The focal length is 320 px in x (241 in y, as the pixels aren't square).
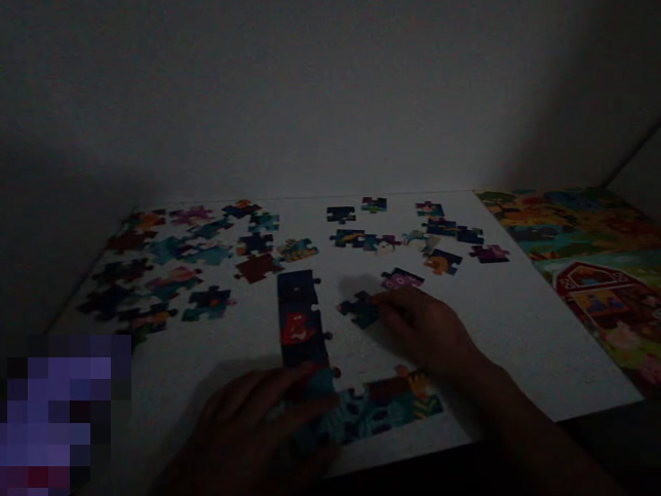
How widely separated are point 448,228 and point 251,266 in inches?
12.05

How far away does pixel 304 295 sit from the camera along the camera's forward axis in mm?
429

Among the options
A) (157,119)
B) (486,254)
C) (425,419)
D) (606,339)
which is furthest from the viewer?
(157,119)

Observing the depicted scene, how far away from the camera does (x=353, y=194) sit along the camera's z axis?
0.593 meters

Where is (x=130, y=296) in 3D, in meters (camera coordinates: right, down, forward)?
(-0.229, 0.070, 0.451)

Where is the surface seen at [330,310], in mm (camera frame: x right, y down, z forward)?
(4, 96, 408)

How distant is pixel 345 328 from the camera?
1.282 feet

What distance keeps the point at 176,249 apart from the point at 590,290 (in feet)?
1.915

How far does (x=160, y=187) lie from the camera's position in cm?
57.0

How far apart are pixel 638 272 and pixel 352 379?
462 millimetres

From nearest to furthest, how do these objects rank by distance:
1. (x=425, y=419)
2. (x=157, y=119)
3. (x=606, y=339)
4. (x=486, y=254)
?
(x=425, y=419)
(x=606, y=339)
(x=486, y=254)
(x=157, y=119)

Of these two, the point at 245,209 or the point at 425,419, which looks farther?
the point at 245,209

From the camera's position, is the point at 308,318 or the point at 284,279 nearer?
the point at 308,318

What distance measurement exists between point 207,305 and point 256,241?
12.9 centimetres

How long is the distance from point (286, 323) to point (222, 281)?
11.7cm

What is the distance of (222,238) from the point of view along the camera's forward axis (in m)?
0.512

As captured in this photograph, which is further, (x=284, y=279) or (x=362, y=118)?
(x=362, y=118)

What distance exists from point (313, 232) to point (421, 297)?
23.0 centimetres

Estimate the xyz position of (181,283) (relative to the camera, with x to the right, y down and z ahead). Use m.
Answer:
(-0.179, 0.053, 0.458)

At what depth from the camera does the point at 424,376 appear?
0.340 metres

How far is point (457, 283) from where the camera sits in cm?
42.4

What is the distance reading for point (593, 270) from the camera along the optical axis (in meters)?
0.427

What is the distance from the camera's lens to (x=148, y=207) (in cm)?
57.4
